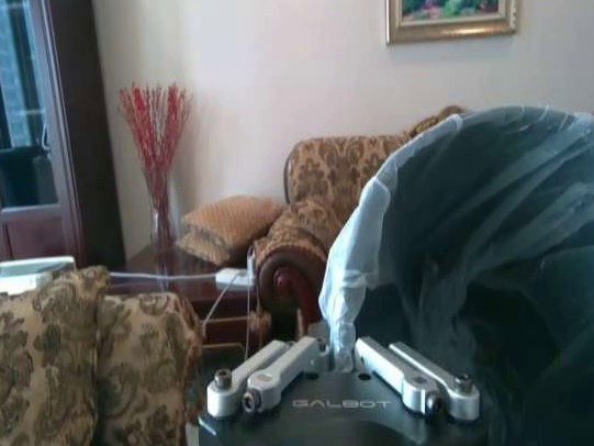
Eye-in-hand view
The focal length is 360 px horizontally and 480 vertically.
3D distance between the surface at <34, 131> and the surface at <105, 7> (metres) = 0.70
the surface at <34, 131> camera distance (metres) = 1.94
depth at the surface at <105, 7> (metres) = 2.18
the surface at <108, 121> camera depth (metres) = 2.28
nearest to cam (the surface at <502, 80>|the surface at <561, 133>) = surface at <561, 133>
the surface at <354, 272> depth (from camera) (metres) = 0.16
